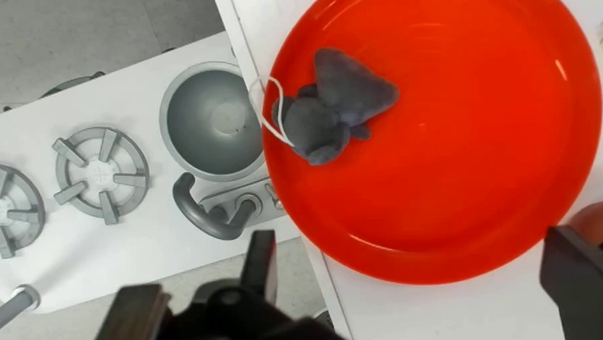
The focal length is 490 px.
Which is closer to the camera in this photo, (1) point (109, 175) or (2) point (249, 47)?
(2) point (249, 47)

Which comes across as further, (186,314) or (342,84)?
(342,84)

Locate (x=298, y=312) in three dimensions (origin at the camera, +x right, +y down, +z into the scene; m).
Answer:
(-0.007, 0.356, 1.214)

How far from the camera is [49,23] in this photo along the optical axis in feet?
3.602

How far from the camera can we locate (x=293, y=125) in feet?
0.854

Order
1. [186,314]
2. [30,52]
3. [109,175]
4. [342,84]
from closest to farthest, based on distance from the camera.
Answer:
1. [186,314]
2. [342,84]
3. [109,175]
4. [30,52]

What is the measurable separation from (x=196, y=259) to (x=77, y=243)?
0.585ft

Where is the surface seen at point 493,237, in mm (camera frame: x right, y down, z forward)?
(112, 39, 281)

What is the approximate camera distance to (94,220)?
0.723m

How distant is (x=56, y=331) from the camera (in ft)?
4.189

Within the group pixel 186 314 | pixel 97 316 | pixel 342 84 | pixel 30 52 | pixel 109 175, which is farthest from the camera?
pixel 97 316

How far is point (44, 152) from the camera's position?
706 mm

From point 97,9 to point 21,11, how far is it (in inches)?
6.57

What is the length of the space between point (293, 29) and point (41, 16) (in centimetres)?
103.1

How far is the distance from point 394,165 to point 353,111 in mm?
50

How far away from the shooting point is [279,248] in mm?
1191

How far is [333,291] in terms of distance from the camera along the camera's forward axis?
0.314m

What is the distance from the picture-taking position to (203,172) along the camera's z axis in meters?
0.692

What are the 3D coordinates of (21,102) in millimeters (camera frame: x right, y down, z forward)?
(-633, -151, 1146)

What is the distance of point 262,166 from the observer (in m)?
0.693

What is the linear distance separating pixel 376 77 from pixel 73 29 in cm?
101.5

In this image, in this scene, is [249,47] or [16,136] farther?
[16,136]

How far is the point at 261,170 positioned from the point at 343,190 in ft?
1.333
